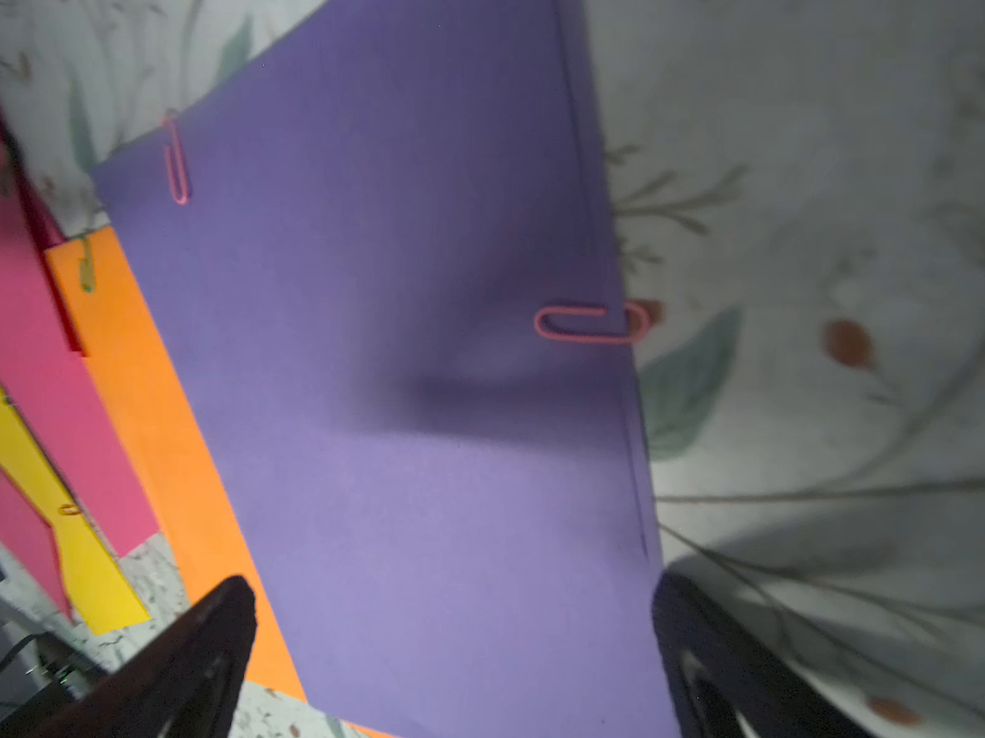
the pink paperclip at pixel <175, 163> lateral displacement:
8.6cm to the left.
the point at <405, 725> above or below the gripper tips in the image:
Below.
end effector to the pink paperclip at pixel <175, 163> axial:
7.2cm.
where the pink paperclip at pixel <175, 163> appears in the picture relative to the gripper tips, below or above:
Above.
